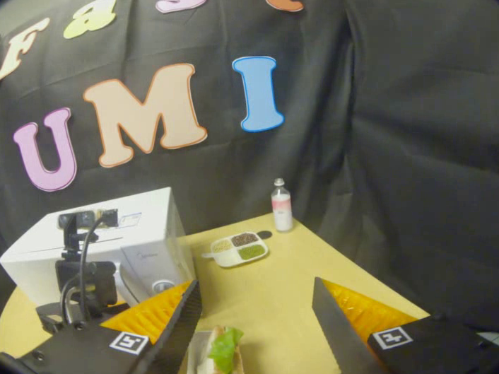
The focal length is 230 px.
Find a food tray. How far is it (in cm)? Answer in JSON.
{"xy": [236, 249], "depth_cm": 62.9}
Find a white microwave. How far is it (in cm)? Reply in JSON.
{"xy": [142, 244], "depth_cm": 30.6}
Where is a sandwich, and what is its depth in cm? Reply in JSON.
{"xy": [227, 359], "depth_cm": 20.8}
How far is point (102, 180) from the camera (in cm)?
61.3
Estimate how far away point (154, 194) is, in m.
0.509
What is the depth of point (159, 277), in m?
0.328
